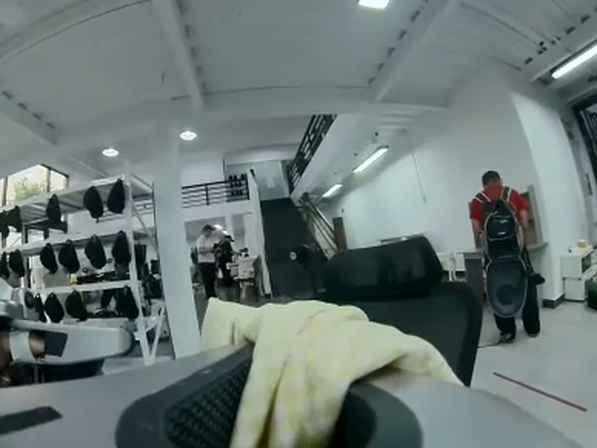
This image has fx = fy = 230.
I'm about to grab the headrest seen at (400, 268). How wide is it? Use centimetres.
approximately 15.3 cm
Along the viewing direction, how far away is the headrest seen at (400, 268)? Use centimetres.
approximately 61.8 cm
